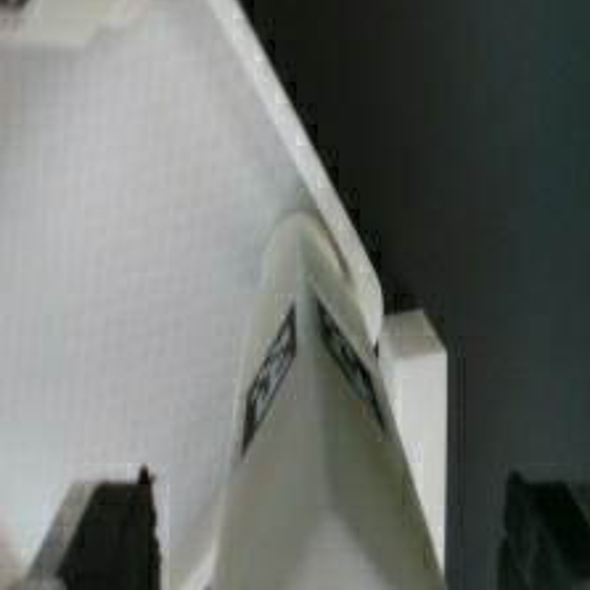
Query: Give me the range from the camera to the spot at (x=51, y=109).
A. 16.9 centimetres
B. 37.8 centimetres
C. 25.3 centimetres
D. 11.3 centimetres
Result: A
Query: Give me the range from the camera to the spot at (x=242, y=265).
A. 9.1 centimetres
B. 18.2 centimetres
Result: B
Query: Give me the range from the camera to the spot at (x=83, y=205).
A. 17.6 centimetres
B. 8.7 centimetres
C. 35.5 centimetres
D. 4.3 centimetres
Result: A
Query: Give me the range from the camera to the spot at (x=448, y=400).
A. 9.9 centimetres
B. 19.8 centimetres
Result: B
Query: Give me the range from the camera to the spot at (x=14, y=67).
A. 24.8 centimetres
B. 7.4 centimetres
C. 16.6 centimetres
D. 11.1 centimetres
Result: C
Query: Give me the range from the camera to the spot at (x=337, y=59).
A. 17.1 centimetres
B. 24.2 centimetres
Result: A
